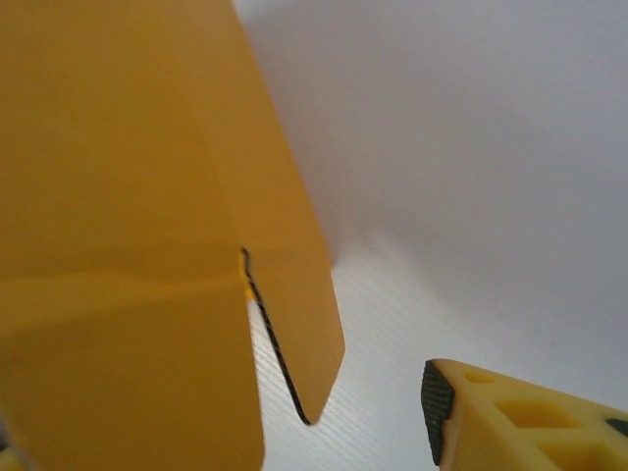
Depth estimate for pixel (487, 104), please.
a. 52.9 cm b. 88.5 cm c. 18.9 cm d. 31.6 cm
c. 18.9 cm
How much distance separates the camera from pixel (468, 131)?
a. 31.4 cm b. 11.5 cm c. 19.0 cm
c. 19.0 cm
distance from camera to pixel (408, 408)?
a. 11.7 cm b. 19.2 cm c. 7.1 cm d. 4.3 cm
b. 19.2 cm
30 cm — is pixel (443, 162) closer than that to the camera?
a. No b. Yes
b. Yes
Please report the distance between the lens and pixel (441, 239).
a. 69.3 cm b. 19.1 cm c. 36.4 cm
b. 19.1 cm
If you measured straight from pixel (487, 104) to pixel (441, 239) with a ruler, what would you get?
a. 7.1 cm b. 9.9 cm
a. 7.1 cm
